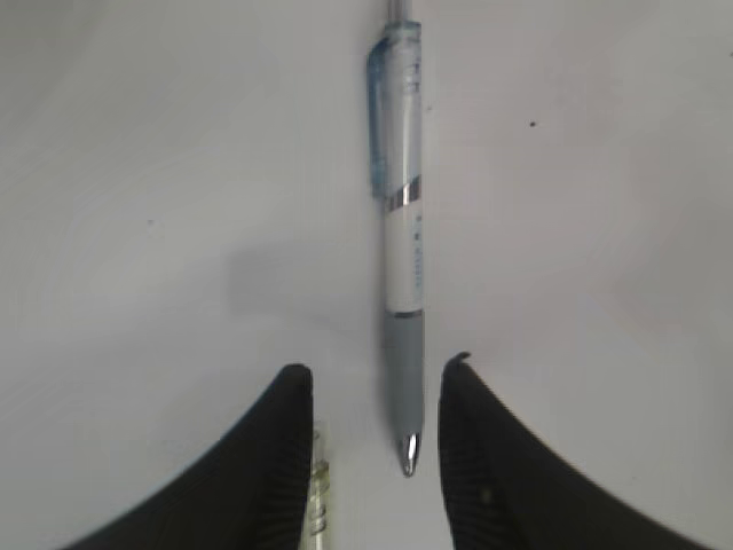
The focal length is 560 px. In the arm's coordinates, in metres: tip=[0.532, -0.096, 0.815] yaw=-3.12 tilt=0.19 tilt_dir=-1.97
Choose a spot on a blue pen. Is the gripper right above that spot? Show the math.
Blue pen: pixel (403, 264)
Where the gripper would land: (360, 322)
Offset right in the image ≈ 0.012 m
Offset up in the image ≈ 0.020 m
Image right, in the arm's axes = (cos(yaw), sin(yaw)) = (cos(-3.12), sin(-3.12)) = (-1.000, -0.022)
Image up, in the arm's axes = (-sin(yaw), cos(yaw)) = (0.022, -1.000)
Move = offset right × image right + offset up × image up = 0.012 × (-1.000, -0.022) + 0.020 × (0.022, -1.000) = (-0.012, -0.020) m
New position = tip + move = (0.532, -0.096) + (-0.012, -0.020) = (0.520, -0.116) m
Distance to move = √((-0.012)² + (-0.020)²) = 0.023 m
Lined up (within 0.02 m)? 0.023 ≥ 0.02, so no
